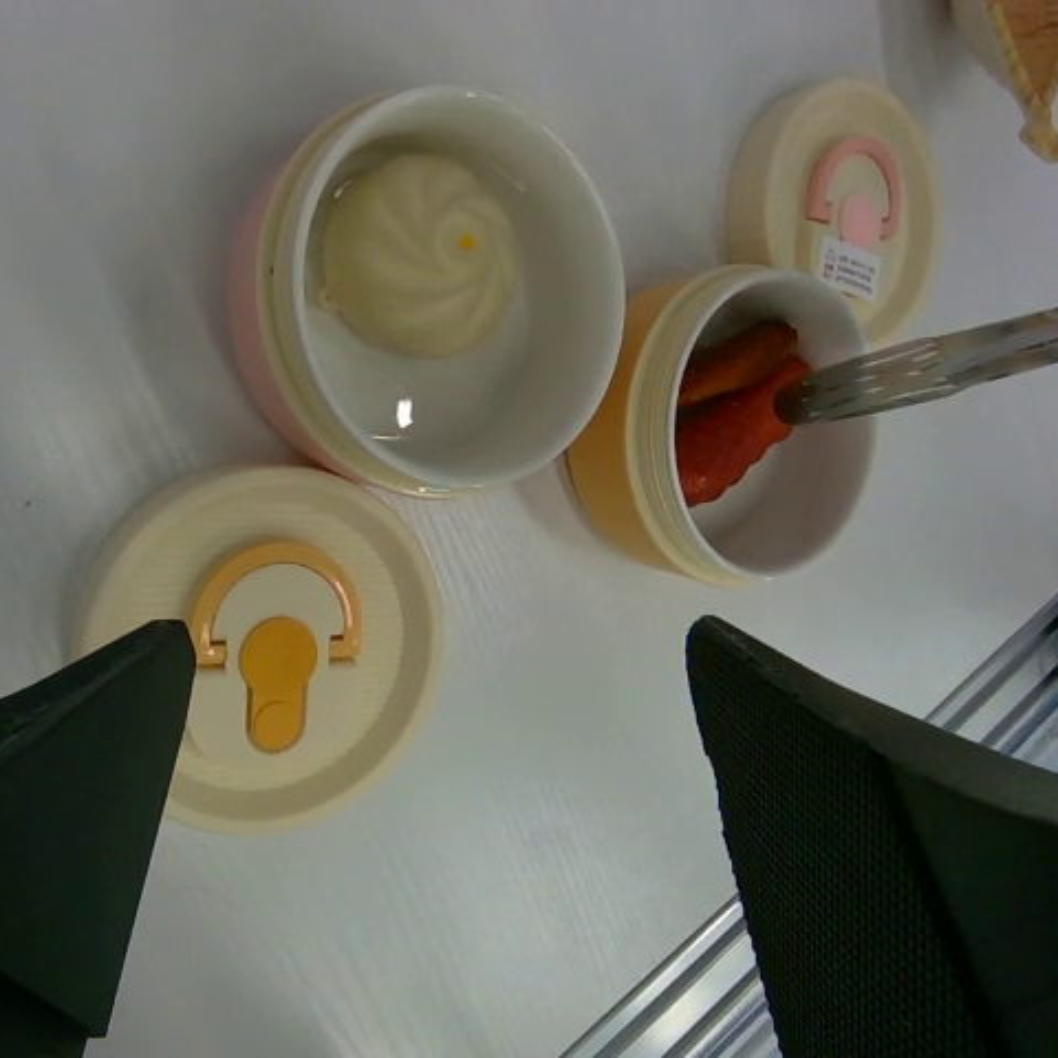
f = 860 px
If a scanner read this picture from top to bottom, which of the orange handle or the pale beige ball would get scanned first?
The pale beige ball.
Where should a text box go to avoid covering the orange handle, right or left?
Right.
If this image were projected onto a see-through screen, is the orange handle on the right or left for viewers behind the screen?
Right.
